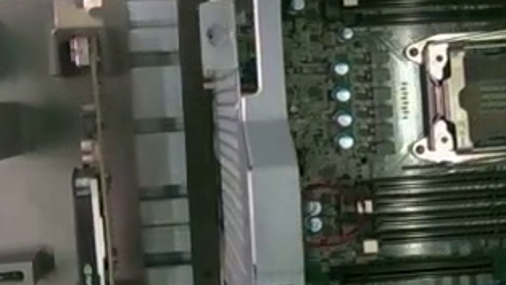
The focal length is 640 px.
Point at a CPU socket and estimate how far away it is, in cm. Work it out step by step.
Pixel: (497, 86)
Edge pixels: (490, 33), (498, 158)
Size in the image = sqrt((498 - 490)**2 + (158 - 33)**2) = 125 px
Actual size ~ 7.3 cm
Distance from the camera = focal length * actual size / size in the image = 640 * 7.3 / 125 = 37.4 cm
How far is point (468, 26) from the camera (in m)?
0.365
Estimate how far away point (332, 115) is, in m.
0.363
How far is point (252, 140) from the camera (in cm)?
22.1
